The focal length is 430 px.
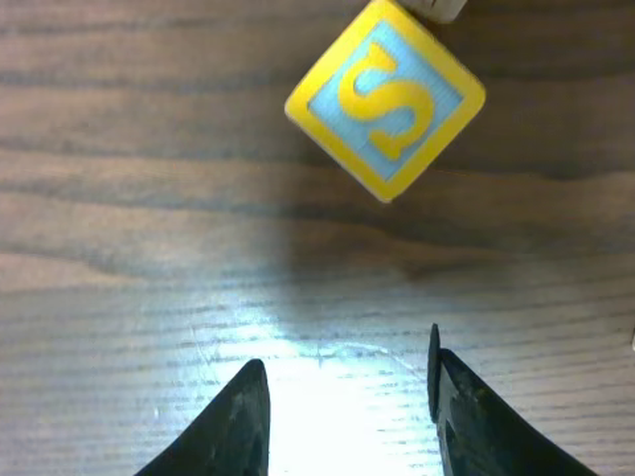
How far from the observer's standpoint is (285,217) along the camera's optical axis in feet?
0.40

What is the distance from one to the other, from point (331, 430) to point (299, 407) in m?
0.01

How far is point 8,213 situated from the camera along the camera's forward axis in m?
0.13

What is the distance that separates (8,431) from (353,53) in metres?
0.15

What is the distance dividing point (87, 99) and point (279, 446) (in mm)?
115

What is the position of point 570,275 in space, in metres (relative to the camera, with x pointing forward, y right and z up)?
(0.117, 0.071, -0.011)

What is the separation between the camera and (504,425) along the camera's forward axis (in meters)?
0.06

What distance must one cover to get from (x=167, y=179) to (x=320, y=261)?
0.05 m

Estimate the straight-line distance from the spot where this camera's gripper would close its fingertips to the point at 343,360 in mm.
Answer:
31

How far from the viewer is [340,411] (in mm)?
128

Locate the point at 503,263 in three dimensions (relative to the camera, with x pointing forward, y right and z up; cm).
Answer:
(11.8, 5.2, -0.7)

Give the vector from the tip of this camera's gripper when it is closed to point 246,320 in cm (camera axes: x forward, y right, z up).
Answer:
(3.2, -2.5, 1.0)

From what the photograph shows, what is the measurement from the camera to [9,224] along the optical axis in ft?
0.42

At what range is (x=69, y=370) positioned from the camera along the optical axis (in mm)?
134

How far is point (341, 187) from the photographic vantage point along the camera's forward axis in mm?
119

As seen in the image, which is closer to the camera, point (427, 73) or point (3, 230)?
point (427, 73)

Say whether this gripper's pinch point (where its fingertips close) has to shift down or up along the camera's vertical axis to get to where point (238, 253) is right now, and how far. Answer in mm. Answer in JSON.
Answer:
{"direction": "up", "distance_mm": 30}

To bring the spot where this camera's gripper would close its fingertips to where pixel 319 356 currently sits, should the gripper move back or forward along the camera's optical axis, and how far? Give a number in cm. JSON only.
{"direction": "forward", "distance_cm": 3.2}

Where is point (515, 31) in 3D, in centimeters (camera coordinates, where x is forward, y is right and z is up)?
(11.0, 5.3, 5.5)

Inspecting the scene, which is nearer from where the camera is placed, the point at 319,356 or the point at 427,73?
the point at 427,73

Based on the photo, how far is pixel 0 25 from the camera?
0.12m

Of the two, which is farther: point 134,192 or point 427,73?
point 134,192

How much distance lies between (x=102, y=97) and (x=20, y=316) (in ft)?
0.23

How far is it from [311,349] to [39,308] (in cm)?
8.3

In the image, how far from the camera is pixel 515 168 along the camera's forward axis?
0.12m
